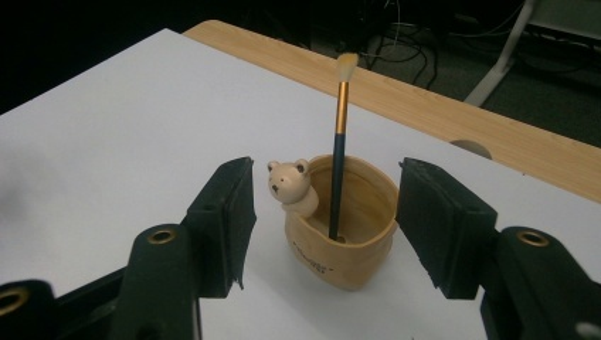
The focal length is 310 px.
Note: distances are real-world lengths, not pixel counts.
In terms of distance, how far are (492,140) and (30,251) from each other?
49.2 cm

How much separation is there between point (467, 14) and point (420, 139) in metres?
1.700

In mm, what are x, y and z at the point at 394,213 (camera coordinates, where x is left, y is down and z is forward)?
(-61, 28, 198)

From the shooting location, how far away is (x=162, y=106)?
0.416 metres

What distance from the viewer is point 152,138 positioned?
14.89 inches

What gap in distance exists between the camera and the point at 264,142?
1.159ft

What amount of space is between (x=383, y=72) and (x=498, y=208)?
4.548 ft

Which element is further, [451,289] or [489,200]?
[489,200]

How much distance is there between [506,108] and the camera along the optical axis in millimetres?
1303

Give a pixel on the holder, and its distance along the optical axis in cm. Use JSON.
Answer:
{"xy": [345, 234], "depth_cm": 26.2}

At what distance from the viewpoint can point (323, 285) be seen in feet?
0.799

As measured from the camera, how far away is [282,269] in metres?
0.256

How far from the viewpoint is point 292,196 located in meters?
0.190

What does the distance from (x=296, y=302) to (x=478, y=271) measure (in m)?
0.188

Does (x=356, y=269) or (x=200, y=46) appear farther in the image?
(x=200, y=46)

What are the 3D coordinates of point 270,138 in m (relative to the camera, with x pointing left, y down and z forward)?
(0.035, -0.037, 0.357)

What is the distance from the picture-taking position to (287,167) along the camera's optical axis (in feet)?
0.625

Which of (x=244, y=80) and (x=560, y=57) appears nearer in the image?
(x=244, y=80)
